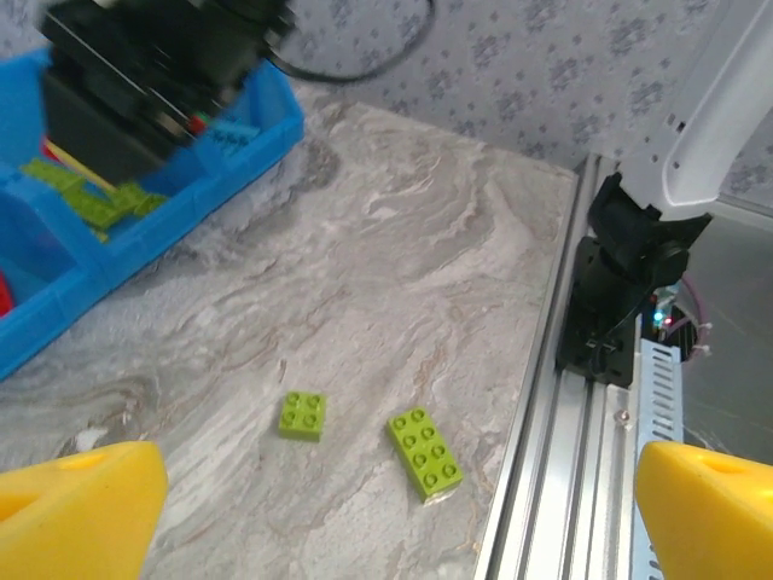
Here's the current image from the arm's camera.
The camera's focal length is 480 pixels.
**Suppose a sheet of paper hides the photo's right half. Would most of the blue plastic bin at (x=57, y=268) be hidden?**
no

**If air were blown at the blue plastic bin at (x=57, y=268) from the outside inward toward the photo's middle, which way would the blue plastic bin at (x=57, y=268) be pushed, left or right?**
right

